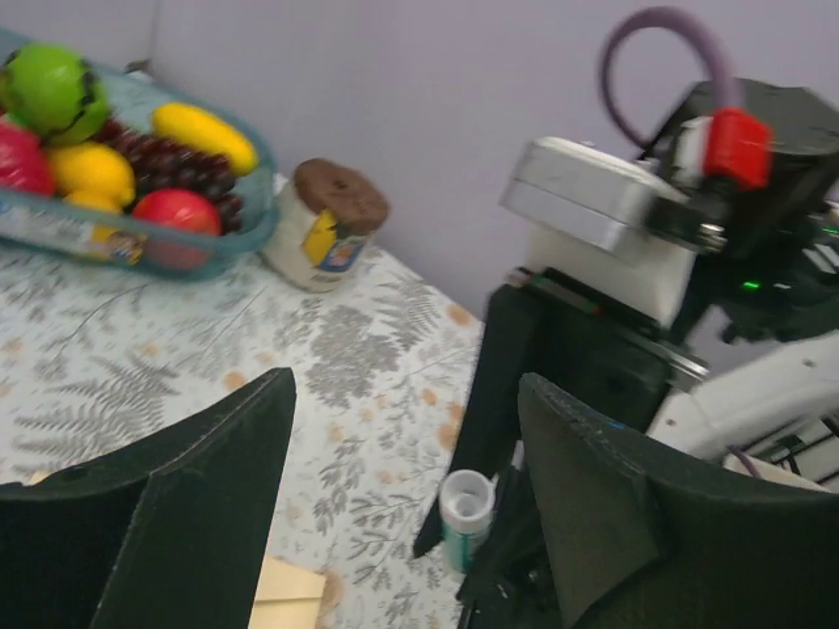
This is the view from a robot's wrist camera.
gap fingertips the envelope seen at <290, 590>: 31 cm
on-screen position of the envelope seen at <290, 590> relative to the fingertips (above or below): below
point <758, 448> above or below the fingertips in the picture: below
